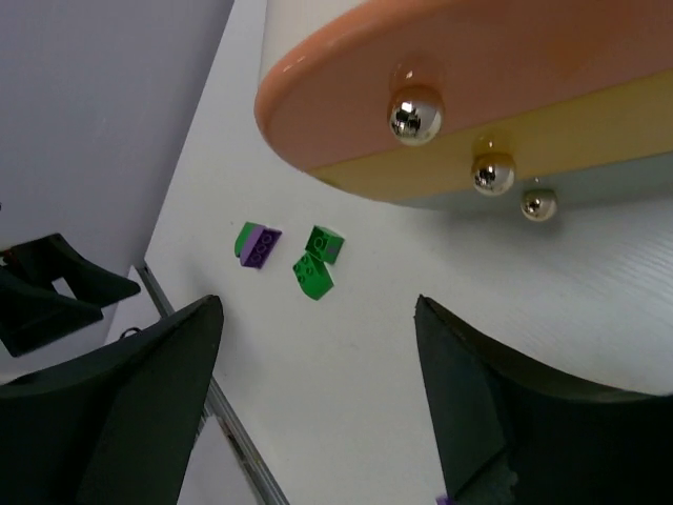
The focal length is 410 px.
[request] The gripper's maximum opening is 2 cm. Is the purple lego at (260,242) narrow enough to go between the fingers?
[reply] no
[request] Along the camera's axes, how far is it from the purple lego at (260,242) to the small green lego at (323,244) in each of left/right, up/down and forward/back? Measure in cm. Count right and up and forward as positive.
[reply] [+8.5, -0.5, -7.9]
